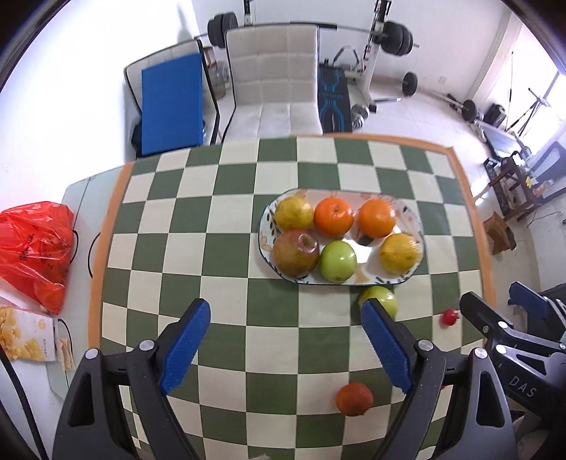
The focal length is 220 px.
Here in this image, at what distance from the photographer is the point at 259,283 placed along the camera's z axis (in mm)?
329

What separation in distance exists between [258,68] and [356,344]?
1046 millimetres

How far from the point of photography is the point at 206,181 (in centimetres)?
39.7

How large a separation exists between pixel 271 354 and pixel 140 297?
0.832ft

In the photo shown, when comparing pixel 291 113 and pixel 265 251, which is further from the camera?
pixel 291 113

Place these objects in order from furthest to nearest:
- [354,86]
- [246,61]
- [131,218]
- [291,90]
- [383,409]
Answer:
[354,86] > [291,90] > [246,61] > [131,218] > [383,409]

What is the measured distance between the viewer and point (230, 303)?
320 mm

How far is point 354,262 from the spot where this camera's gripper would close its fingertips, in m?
0.182

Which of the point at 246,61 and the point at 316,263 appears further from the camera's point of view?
the point at 246,61

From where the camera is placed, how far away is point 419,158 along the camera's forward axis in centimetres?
41.0

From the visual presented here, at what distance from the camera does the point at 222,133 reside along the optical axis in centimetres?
89.1

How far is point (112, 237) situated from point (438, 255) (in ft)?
2.185

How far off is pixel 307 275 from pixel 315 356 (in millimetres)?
126

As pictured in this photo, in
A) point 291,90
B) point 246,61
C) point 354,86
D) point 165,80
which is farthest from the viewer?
point 354,86

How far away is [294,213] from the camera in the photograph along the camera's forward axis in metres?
0.301

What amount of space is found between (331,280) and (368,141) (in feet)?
1.095

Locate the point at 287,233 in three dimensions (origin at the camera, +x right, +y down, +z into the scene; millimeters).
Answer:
(3, -9, 290)

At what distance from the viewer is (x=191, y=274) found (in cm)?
33.6

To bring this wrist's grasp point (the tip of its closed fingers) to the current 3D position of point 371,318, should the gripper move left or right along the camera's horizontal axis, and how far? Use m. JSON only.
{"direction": "right", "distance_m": 0.045}

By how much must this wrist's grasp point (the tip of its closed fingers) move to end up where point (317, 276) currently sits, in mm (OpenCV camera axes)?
(48, 18, 177)

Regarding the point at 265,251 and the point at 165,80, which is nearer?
the point at 265,251

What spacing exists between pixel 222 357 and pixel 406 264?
1.012 ft

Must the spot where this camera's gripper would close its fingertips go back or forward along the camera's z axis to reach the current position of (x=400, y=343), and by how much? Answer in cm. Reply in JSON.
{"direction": "back", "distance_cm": 5.7}

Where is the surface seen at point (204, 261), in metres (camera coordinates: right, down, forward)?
(-0.133, 0.036, 0.343)

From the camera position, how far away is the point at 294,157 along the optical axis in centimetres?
40.9

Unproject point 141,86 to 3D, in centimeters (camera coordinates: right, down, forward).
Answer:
(-68.2, -73.0, 66.7)

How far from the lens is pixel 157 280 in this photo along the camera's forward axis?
33.3 centimetres
